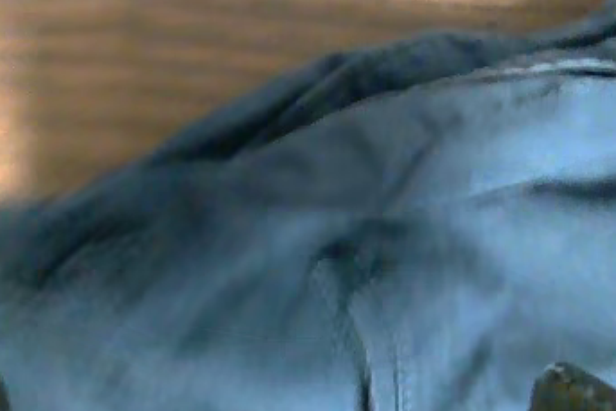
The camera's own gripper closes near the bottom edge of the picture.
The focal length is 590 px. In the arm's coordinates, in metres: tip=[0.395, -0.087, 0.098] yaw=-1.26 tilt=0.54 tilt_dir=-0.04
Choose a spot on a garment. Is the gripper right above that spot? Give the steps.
Garment: pixel (476, 207)
Where the gripper would land: (212, 313)
Error right in the picture ≈ 0.086 m
Error up in the picture ≈ 0.033 m
Picture right, in the arm's axes = (cos(yaw), sin(yaw)) = (cos(-1.26), sin(-1.26)) = (0.306, -0.952)
Picture up, in the arm's axes = (-sin(yaw), cos(yaw)) = (0.952, 0.306)
Move = error right * picture right + error up * picture up = 0.086 * (0.306, -0.952) + 0.033 * (0.952, 0.306) = (0.058, -0.072) m
Target = tip + move = (0.395, -0.087) + (0.058, -0.072) = (0.453, -0.159) m
Length of the move = sqrt(0.058^2 + (-0.072)^2) = 0.092 m
Lined up (within 0.02 m)? 0.092 >= 0.02, so no
